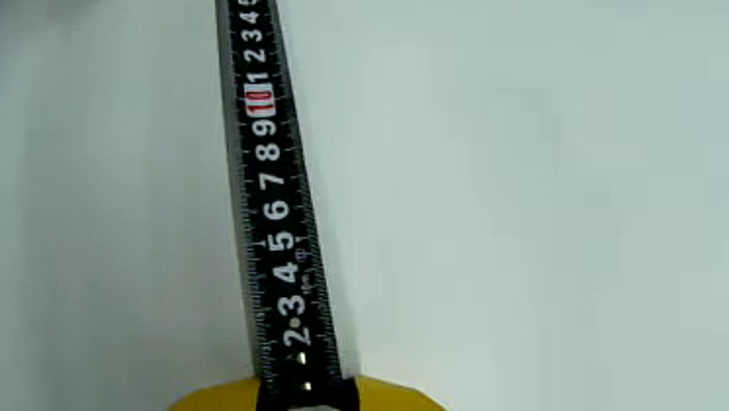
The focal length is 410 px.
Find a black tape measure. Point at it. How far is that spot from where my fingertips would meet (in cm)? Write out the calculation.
Where the fingertips would meet: at (319, 362), depth ≈ 12.5 cm
Black tape measure: at (278, 247), depth ≈ 11.9 cm
Ahead = object depth − fingertip depth = 11.9 − 12.5 = -0.6 cm
Right of the fingertips ≈ -1.2 cm
Down from the fingertips ≈ -4.0 cm
Straight-line distance = √(ahead² + right² + down²) = √((-0.6)² + (-1.2)² + (-4.0)²) = 4.2 cm
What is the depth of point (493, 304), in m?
0.128
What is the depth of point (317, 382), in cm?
10.4
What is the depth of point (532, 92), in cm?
15.2
